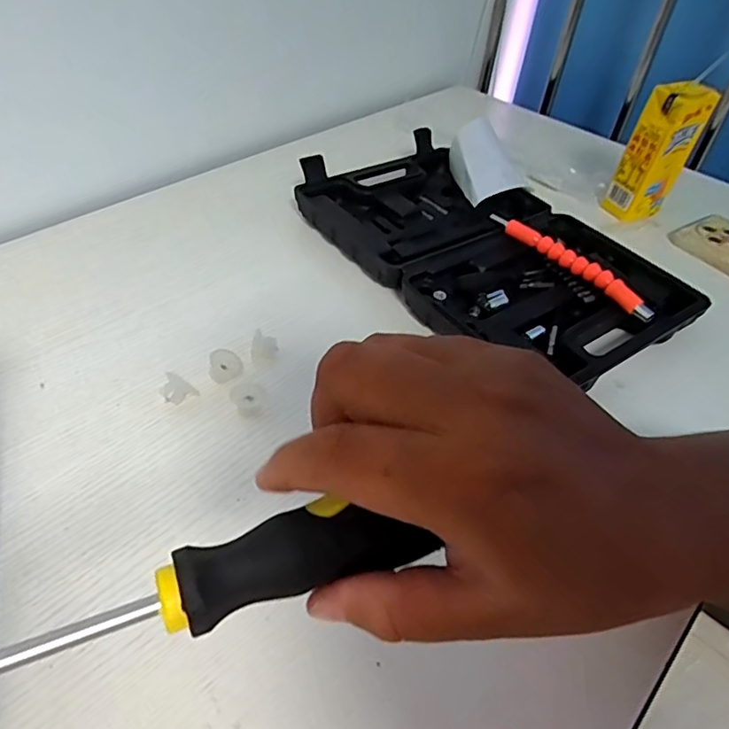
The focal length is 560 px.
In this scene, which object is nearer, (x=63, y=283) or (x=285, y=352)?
(x=285, y=352)

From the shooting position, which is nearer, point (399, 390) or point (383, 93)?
point (399, 390)

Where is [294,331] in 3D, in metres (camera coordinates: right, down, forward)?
(-0.056, -0.026, 0.449)

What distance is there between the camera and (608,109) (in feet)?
2.914

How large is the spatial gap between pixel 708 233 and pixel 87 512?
633mm

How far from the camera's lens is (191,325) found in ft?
1.509

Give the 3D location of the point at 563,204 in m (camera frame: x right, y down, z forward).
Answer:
(0.242, -0.195, 0.682)

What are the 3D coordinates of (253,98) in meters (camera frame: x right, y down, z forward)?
(-0.242, -0.581, 1.225)

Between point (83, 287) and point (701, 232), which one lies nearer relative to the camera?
point (83, 287)

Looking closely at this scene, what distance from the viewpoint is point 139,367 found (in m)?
0.423

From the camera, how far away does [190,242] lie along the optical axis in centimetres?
54.4

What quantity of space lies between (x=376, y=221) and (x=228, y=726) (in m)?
0.442

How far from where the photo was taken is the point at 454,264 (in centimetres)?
50.9

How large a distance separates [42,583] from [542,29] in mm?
1053

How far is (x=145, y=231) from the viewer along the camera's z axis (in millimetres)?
553

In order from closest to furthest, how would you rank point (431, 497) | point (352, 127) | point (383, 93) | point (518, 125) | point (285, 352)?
point (431, 497) → point (285, 352) → point (352, 127) → point (518, 125) → point (383, 93)

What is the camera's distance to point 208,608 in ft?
0.467

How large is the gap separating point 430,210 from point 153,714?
48.8cm

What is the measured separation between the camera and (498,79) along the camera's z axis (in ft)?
3.525

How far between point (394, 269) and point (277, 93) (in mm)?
910

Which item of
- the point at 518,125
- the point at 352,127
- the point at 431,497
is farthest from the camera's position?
the point at 518,125

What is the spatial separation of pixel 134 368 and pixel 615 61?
0.858 m

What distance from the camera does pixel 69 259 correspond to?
513 millimetres
